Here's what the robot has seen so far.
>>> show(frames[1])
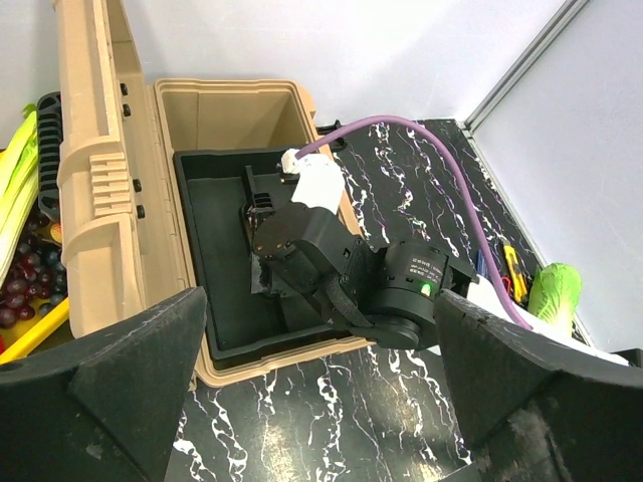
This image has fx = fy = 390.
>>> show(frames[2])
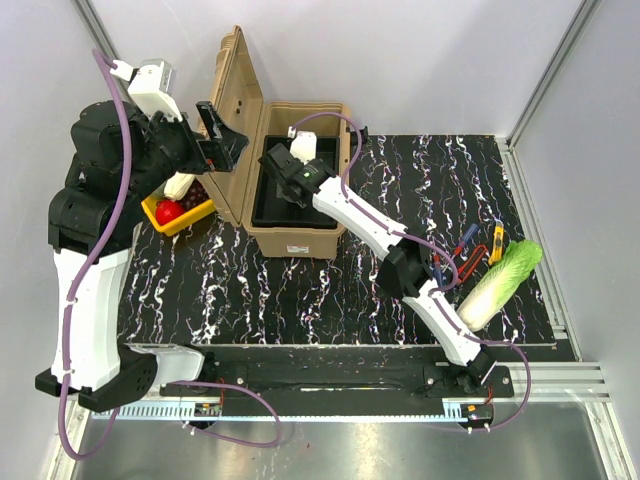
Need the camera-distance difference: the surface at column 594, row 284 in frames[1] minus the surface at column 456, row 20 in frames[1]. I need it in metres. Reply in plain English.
Around 0.130 m deeper.

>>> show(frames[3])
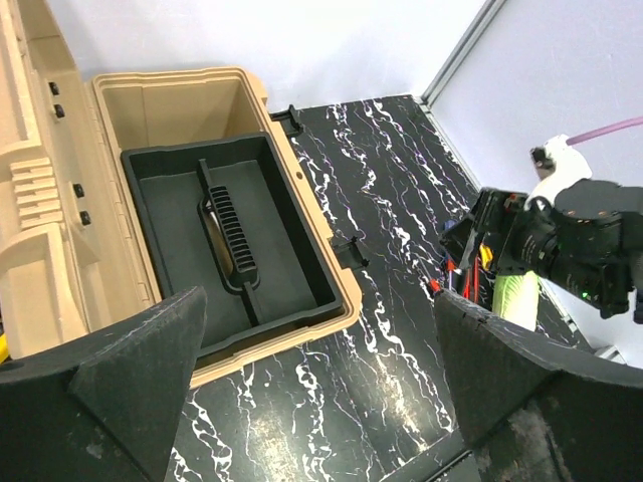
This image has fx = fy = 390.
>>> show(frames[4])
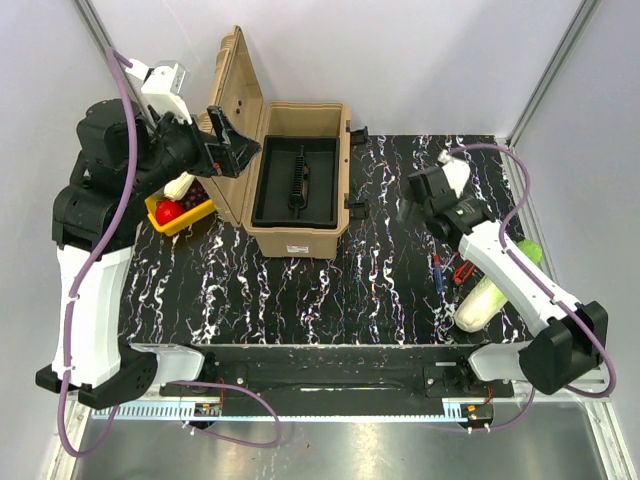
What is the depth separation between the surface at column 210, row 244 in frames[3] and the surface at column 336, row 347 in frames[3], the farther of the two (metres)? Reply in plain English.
By about 0.129 m.

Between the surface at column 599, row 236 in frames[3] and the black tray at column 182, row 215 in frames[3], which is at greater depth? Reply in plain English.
The black tray at column 182, row 215 in frames[3] is the more distant one.

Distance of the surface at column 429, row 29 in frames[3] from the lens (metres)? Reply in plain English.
Close to 0.830 m.

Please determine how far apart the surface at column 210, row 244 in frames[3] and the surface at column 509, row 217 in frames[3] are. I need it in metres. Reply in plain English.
Around 0.369 m.

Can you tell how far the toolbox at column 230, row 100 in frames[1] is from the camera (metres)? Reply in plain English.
Around 0.629 m.

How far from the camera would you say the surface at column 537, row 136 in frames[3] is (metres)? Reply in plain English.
Looks like 0.844 m.

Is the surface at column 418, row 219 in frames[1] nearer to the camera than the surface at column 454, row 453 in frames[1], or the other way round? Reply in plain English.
Pretty sure it's the surface at column 454, row 453 in frames[1].

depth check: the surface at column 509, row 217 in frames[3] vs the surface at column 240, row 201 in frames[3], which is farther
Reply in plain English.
The surface at column 240, row 201 in frames[3] is further away.

